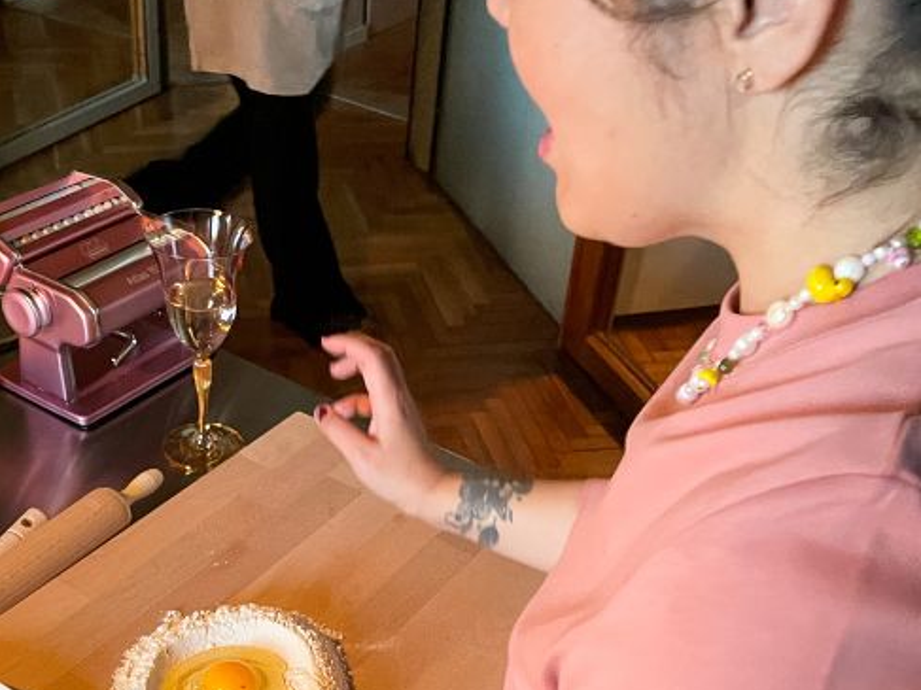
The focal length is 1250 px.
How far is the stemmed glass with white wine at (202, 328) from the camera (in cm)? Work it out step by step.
Opposite edges: (196, 212), (217, 465)
True span ≈ 24.0 cm
Span in the image = √((217 - 196)² + (465 - 212)²) = 254 px
Depth = focal length × true span / span in the image = 1250 × 24.0 / 254 = 118.1 cm
